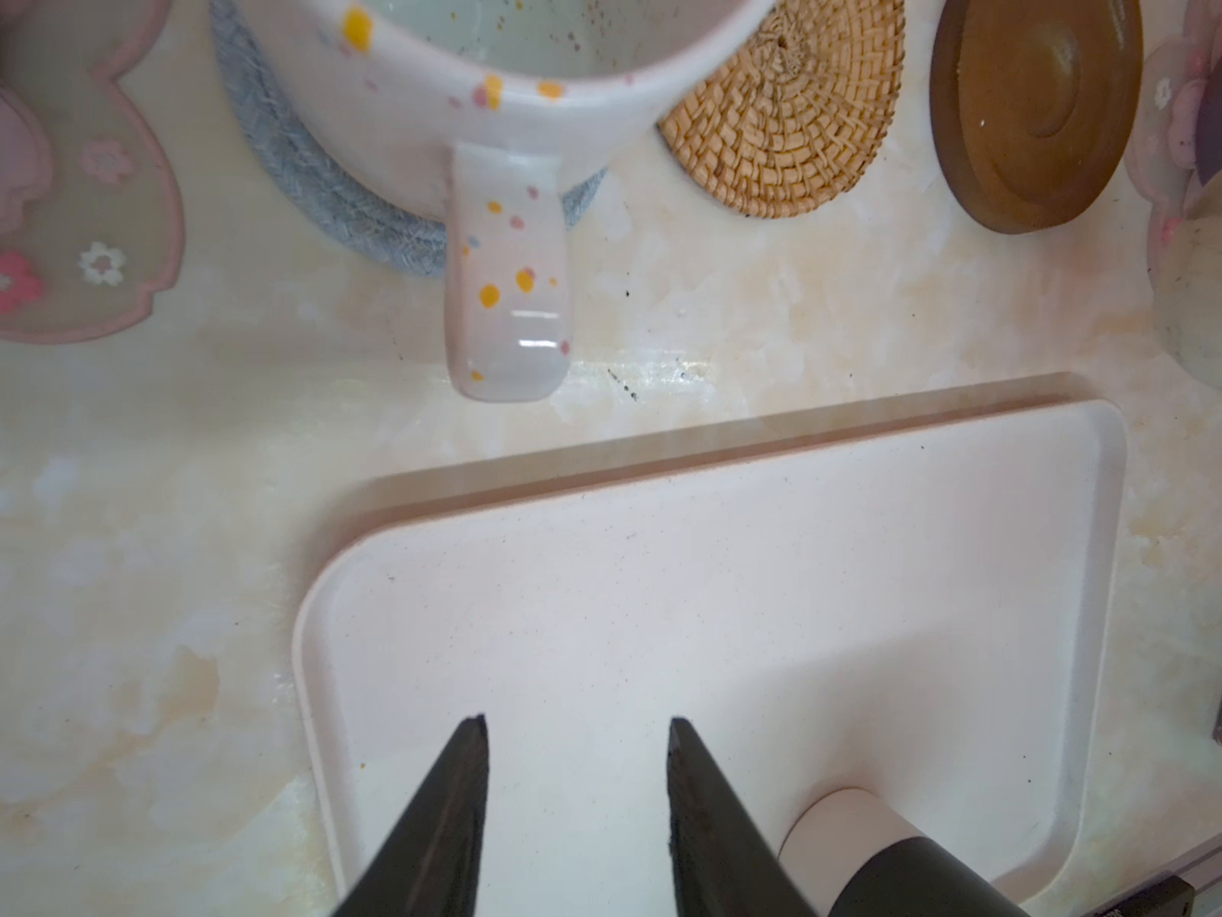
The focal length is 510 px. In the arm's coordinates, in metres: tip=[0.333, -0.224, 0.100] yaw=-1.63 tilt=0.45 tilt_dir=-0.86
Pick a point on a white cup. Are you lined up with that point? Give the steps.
White cup: at (512, 96)
Going straight down, the gripper lands at: (496, 569)
Error right in the image ≈ -0.015 m (as if seen from straight overhead; perspective puts the point's pixel right of the landing spot)
Error up in the image ≈ 0.095 m
Image right, in the arm's axes = (cos(yaw), sin(yaw)) = (cos(-1.63), sin(-1.63)) = (-0.059, -0.998)
Image up, in the arm's axes = (-sin(yaw), cos(yaw)) = (0.998, -0.059)
Move = error right · image right + error up · image up = -0.015 · (-0.059, -0.998) + 0.095 · (0.998, -0.059) = (0.096, 0.009) m
Goal = tip + move = (0.333, -0.224) + (0.096, 0.009) = (0.429, -0.215) m
Length of the move = √(0.096² + 0.009²) = 0.096 m
Lined up (within 0.02 m)? 0.096 ≥ 0.02, so no
